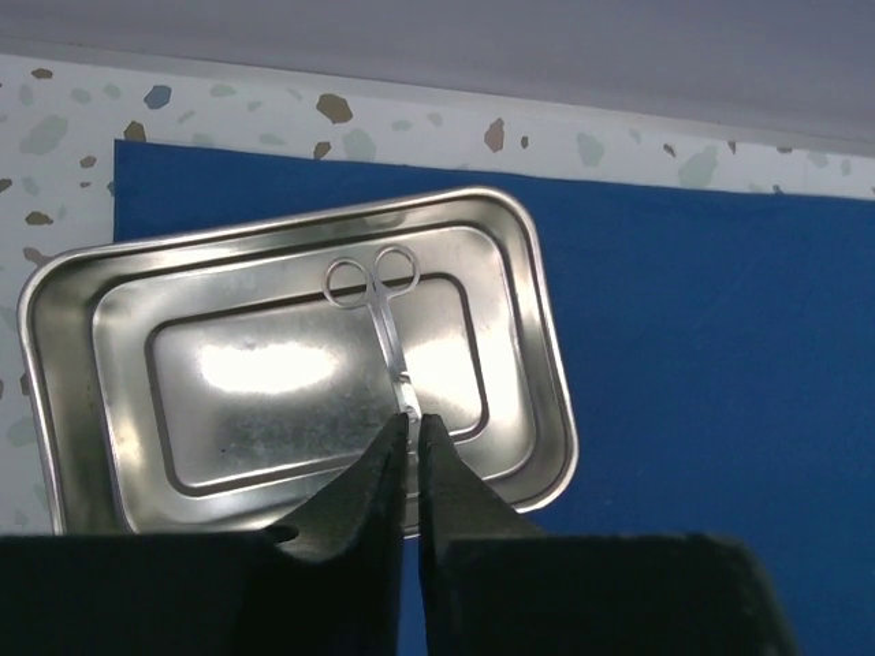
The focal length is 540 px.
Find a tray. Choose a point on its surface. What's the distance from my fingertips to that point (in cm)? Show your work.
Where the fingertips would meet: at (416, 420), depth ≈ 14.8 cm
Tray: at (205, 390), depth ≈ 28.5 cm
Ahead = object depth - fingertip depth = 28.5 - 14.8 = 13.7 cm
Right of the fingertips ≈ -12.1 cm
Down from the fingertips ≈ 0.7 cm
Straight-line distance = √(ahead² + right² + down²) = √(13.7² + (-12.1)² + 0.7²) = 18.3 cm
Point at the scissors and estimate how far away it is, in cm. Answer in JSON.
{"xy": [378, 293], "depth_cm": 29.8}
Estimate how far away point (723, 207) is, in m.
0.324
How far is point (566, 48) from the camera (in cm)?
29.0
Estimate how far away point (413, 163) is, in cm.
30.7
